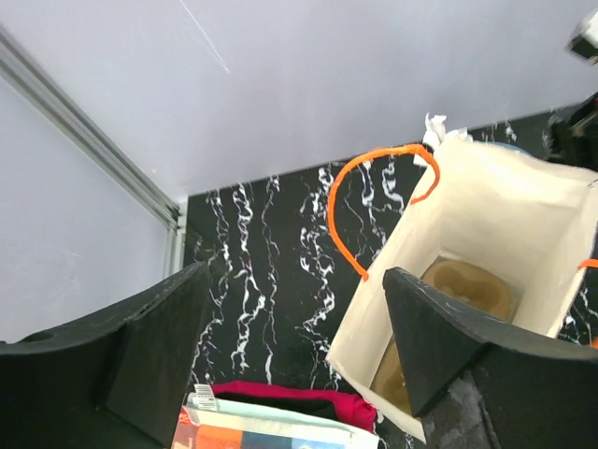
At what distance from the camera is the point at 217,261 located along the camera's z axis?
24.50 inches

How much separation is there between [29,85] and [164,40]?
0.585 ft

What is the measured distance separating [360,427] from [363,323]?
8.55 inches

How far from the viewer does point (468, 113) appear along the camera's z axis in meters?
0.60

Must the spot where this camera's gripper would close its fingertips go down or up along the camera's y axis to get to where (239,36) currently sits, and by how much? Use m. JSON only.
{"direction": "up", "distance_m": 0.257}

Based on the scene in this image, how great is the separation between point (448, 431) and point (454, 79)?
1.836ft

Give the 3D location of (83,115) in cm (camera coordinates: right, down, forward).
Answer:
(-31.1, -16.1, 51.7)

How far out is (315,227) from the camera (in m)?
0.61

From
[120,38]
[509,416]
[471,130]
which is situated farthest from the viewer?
[471,130]

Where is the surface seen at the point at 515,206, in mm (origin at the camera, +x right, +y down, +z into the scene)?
(186, -19, 313)

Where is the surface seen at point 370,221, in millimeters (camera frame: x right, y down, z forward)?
(113, -11, 589)

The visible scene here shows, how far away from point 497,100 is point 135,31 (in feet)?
1.76

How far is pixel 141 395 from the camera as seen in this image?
0.294 feet

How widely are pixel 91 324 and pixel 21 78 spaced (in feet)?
1.65

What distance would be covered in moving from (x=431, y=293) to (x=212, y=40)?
1.475 feet

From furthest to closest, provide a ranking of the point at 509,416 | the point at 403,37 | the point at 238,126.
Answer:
the point at 238,126 → the point at 403,37 → the point at 509,416

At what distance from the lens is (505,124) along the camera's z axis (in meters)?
0.62

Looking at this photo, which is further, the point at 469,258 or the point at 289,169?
the point at 289,169

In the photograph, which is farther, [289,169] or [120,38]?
[289,169]

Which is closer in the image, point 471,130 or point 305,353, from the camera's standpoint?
point 305,353

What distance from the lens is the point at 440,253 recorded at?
0.48 metres

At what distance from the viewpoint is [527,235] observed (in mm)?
331

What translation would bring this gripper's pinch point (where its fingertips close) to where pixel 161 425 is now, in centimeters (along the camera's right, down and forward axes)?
(-3.8, 3.7, -4.7)

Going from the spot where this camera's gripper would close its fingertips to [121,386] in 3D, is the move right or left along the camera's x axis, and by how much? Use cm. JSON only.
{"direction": "left", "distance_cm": 3.7}

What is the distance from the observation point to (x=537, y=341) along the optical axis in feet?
0.24

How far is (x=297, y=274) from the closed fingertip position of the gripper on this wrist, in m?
0.43

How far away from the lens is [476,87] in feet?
1.82
